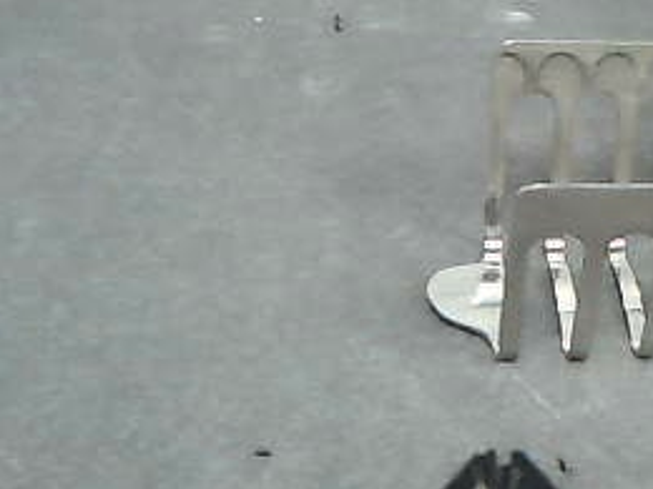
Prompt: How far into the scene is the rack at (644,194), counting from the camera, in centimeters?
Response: That's 26.0cm.

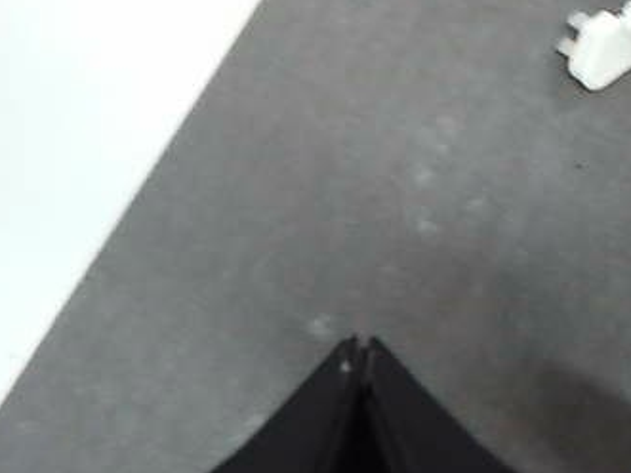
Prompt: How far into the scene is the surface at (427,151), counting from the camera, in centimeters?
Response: That's 50.3cm.

